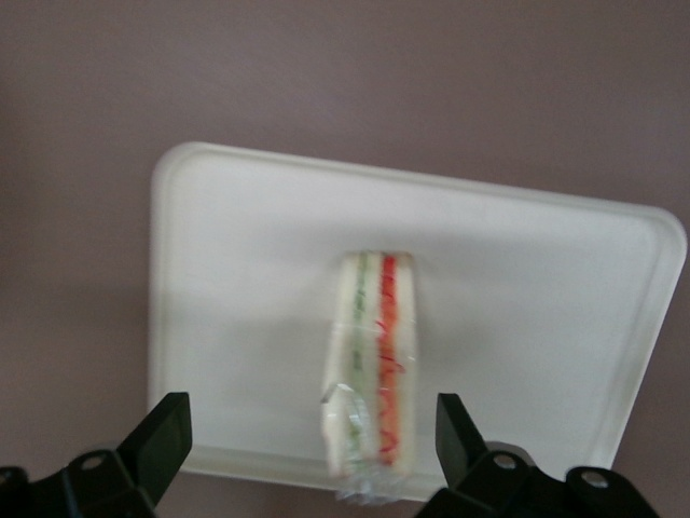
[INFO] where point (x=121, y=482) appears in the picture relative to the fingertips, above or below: Below
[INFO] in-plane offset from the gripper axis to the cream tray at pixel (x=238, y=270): Left: 68 millimetres / up: 23 millimetres
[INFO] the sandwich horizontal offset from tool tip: Right: 28 millimetres
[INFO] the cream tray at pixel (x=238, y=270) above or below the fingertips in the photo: Above
